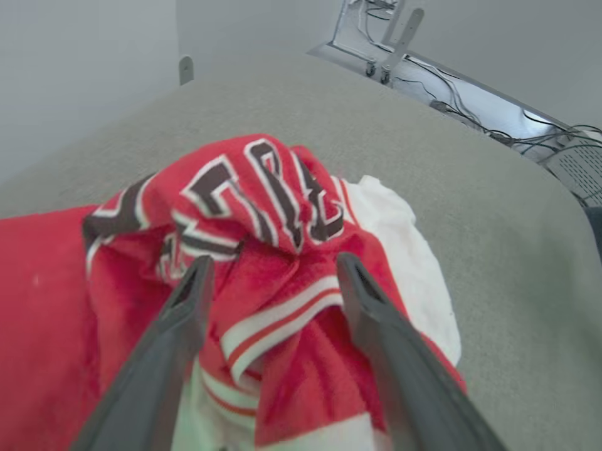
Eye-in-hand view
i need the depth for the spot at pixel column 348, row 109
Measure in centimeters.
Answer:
36.9 cm
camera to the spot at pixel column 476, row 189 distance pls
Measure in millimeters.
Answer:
322 mm
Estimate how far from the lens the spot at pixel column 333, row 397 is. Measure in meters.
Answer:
0.113 m
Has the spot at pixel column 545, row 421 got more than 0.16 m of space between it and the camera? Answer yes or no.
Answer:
Yes
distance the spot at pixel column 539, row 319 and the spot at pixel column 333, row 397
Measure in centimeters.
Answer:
22.5 cm
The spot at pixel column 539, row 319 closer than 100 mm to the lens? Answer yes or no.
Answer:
No
